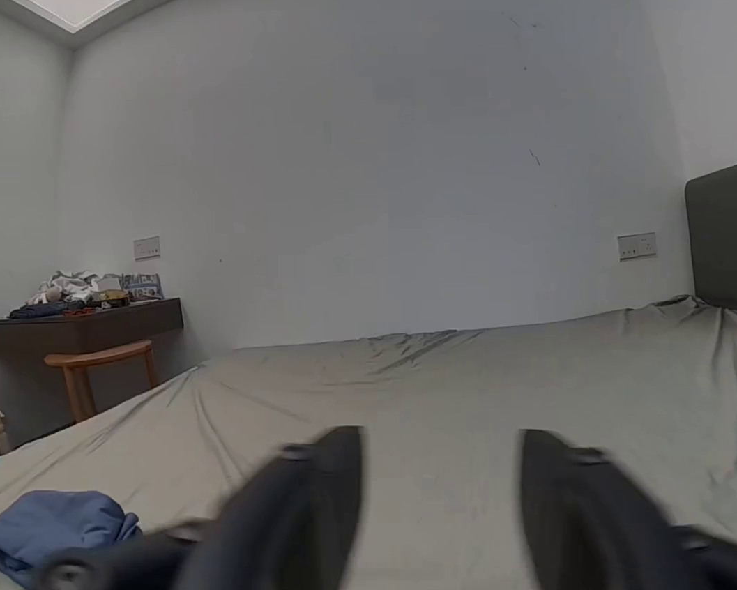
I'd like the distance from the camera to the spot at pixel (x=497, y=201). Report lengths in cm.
142.8 cm
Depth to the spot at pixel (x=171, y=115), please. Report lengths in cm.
165.9 cm
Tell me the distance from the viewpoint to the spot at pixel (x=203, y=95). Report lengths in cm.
161.7 cm
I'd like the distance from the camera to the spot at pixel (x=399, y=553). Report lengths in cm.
38.6 cm
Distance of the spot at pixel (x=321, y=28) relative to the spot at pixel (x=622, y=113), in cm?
135.3 cm
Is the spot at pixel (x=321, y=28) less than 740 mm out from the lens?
no
